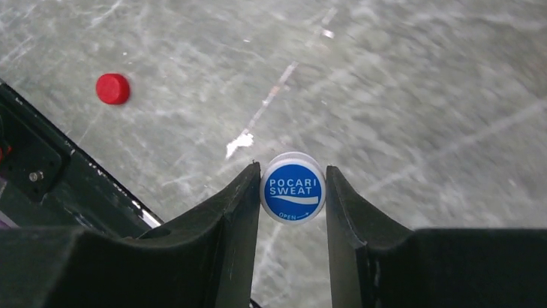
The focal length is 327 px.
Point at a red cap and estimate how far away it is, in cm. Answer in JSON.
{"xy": [112, 88], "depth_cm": 32.4}
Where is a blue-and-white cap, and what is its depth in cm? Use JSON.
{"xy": [292, 189], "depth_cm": 13.2}
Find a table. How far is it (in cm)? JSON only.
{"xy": [404, 54], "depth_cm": 27.8}
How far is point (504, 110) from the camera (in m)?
0.268
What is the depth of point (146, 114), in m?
0.333
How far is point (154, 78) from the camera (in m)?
0.327
